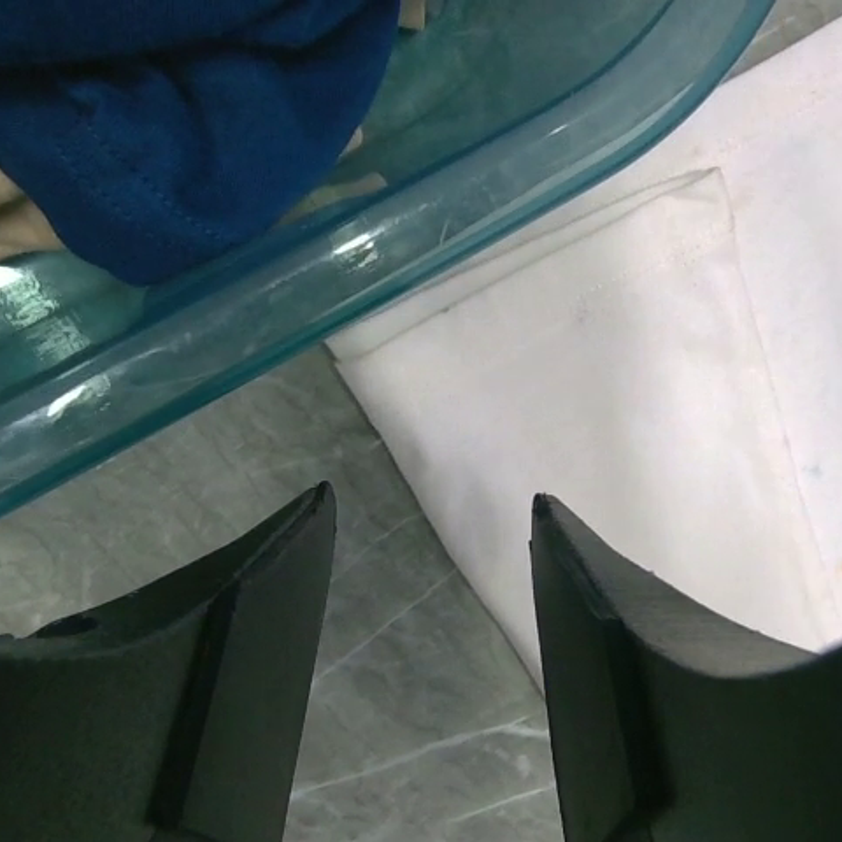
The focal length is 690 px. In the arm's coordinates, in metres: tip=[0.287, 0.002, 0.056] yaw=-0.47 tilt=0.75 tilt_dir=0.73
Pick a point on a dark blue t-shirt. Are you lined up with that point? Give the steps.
Dark blue t-shirt: at (164, 123)
Going straight down, the gripper lands at: (384, 457)
Error right in the image ≈ -0.049 m
Error up in the image ≈ 0.073 m
Image right, in the arm's axes = (cos(yaw), sin(yaw)) = (cos(-0.47), sin(-0.47)) = (0.892, -0.453)
Image up, in the arm's axes = (-sin(yaw), cos(yaw)) = (0.453, 0.892)
Move = error right × image right + error up × image up = -0.049 × (0.892, -0.453) + 0.073 × (0.453, 0.892) = (-0.011, 0.087) m
New position = tip + move = (0.287, 0.002) + (-0.011, 0.087) = (0.276, 0.089) m
Length of the move = √((-0.011)² + 0.087²) = 0.088 m
Lined up (within 0.02 m)? 0.088 ≥ 0.02, so no
